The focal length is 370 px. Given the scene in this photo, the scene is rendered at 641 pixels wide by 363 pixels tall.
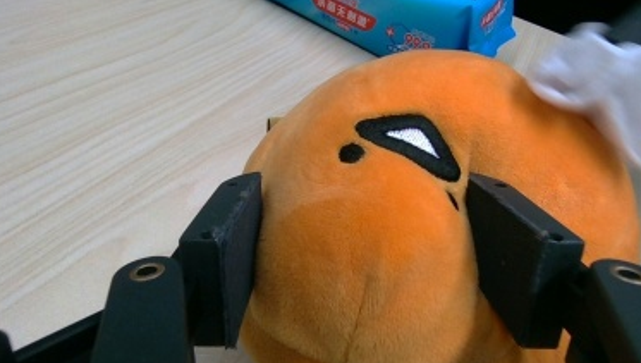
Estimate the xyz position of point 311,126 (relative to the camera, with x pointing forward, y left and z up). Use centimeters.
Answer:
(8.9, 0.2, 1.3)

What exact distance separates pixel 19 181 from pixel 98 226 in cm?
4.5

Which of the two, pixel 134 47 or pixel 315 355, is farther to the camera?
pixel 134 47

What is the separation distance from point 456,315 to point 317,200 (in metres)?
0.035

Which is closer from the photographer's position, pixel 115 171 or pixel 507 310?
pixel 507 310

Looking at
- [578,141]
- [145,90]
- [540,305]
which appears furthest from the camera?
[145,90]

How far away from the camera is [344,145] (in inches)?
3.26

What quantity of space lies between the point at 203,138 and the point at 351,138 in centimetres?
14.1

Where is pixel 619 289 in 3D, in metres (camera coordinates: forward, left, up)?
(0.058, -0.047, -0.017)

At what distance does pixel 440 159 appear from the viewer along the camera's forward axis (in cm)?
8.3

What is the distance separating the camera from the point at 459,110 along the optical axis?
3.41 inches

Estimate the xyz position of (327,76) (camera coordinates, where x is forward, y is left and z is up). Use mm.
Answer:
(268, -5, 76)

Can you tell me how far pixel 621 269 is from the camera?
0.063 metres

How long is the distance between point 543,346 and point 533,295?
0.040ft

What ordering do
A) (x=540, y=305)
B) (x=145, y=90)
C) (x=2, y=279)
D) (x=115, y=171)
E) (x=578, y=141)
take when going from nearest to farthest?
(x=540, y=305)
(x=578, y=141)
(x=2, y=279)
(x=115, y=171)
(x=145, y=90)

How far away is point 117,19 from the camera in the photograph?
0.272 metres

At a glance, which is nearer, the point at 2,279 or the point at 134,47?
the point at 2,279

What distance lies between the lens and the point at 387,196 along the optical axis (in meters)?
0.074

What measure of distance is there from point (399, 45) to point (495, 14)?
0.259 ft

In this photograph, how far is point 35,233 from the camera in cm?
15.2

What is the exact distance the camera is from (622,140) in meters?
0.086

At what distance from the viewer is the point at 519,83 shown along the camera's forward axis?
0.092 m
